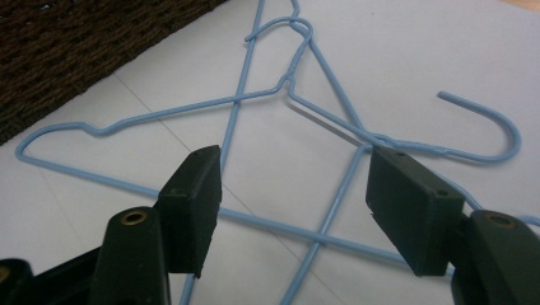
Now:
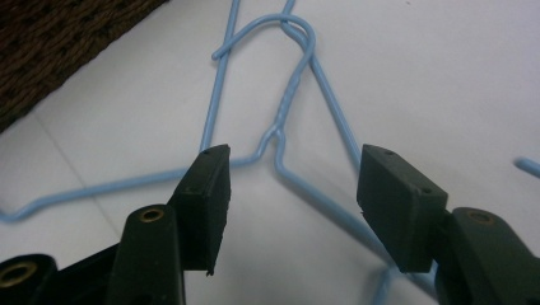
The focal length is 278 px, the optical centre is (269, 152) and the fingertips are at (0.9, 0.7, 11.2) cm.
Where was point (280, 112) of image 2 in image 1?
[291, 66]
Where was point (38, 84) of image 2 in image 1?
[123, 53]
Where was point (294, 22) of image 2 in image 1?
[299, 21]
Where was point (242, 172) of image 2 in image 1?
[264, 102]
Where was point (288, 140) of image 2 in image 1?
[296, 83]
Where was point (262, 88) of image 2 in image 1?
[279, 57]
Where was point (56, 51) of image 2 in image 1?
[138, 33]
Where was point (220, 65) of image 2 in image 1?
[250, 46]
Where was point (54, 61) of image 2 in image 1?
[136, 39]
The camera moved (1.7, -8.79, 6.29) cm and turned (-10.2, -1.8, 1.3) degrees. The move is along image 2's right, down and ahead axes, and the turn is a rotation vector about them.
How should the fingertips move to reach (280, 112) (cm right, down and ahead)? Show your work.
Same point in image 1: (291, 66)
Lens distortion: small
With the camera's turn undone = (291, 66) rotated by (10.2, 1.8, -1.3) degrees = (299, 7)
Parallax in y = 7 − 112 = -105 px
Pixels from centre = 7 − 152 = -145 px
Depth = (focal length × move down − pixels from centre × move ahead) ÷ parallax = (278 × (-8.79) − (-145) × 6.29) ÷ (-105) = (-2443.62 − (-912.05)) ÷ (-105) = -1531.57 ÷ (-105) = 14.6 cm
Right of the camera = (x − centre x) × depth ÷ focal length = (280 − 269) × 14.6 ÷ 278 = 0.6 cm
Down from the camera = (y − centre y) × depth ÷ focal length = (112 − 152) × 14.6 ÷ 278 = -2.1 cm
Offset = (right, down, depth) − fingertips = (0.6, -2.1, 14.6) − (0.9, 0.7, 11.2) = (-0.3, -2.8, 3.4) cm
Between the fingers? no
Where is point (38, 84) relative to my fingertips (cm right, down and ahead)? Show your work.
Same point in image 1: (123, 53)
Lens distortion: small
With the camera's turn undone = (123, 53) rotated by (10.2, 1.8, -1.3) degrees = (119, -1)
Parallax in y = -1 − 84 = -85 px
Pixels from centre = -1 − 152 = -153 px
Depth = (focal length × move down − pixels from centre × move ahead) ÷ parallax = (278 × (-8.79) − (-153) × 6.29) ÷ (-85) = (-2443.62 − (-962.37)) ÷ (-85) = -1481.25 ÷ (-85) = 17.4 cm
Right of the camera = (x − centre x) × depth ÷ focal length = (38 − 269) × 17.4 ÷ 278 = -14.5 cm
Down from the camera = (y − centre y) × depth ÷ focal length = (84 − 152) × 17.4 ÷ 278 = -4.3 cm
Offset = (right, down, depth) − fingertips = (-14.5, -4.3, 17.4) − (0.9, 0.7, 11.2) = (-15.4, -5.0, 6.2) cm
Between the fingers? no
